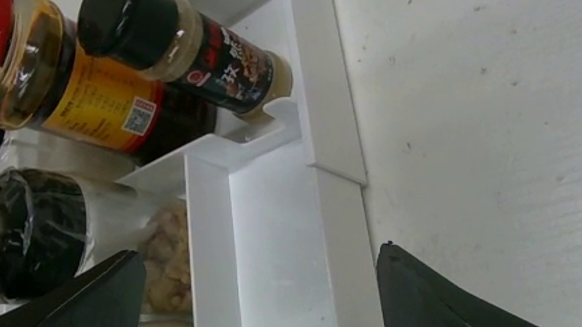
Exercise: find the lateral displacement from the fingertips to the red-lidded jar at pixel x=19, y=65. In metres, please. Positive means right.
-0.106
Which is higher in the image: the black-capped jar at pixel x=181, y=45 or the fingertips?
the black-capped jar at pixel x=181, y=45
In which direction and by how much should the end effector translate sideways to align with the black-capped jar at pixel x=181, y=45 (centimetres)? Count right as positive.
-3.6
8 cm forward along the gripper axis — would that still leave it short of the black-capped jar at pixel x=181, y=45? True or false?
true
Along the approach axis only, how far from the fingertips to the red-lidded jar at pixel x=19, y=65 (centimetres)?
10.9
